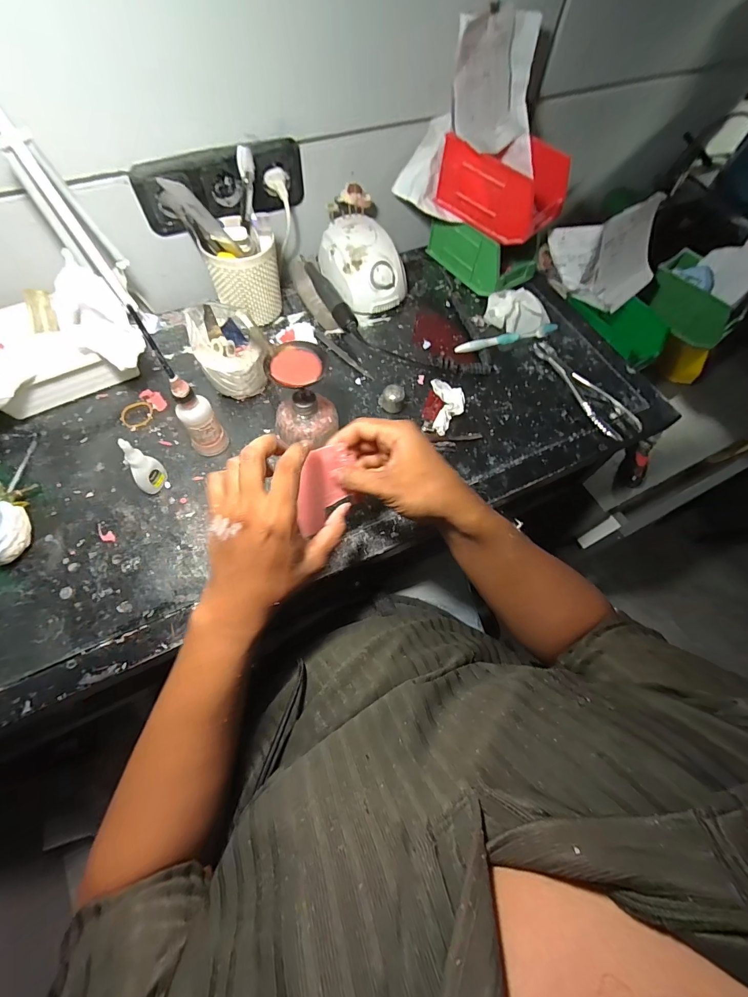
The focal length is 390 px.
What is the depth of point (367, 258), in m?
0.569
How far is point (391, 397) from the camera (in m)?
0.514
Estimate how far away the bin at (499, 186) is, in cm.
56.7
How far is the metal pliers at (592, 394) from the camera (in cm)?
56.8
